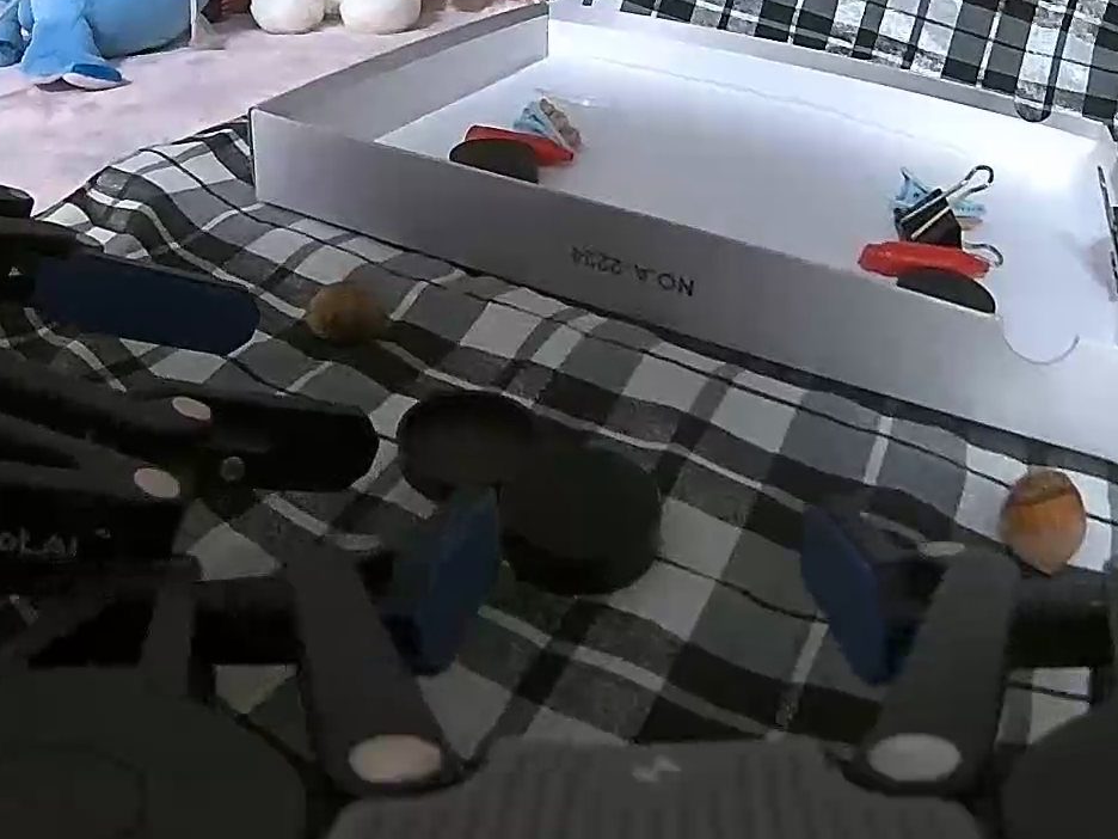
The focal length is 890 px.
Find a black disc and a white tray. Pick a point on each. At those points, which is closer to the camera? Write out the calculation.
Black disc: pixel (460, 442), depth ~ 19.8 cm
White tray: pixel (731, 183), depth ~ 35.0 cm
Comparison: 19.8 < 35.0
Closer: black disc
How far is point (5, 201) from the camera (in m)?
0.164
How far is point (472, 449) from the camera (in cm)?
19.6
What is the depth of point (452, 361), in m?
0.237
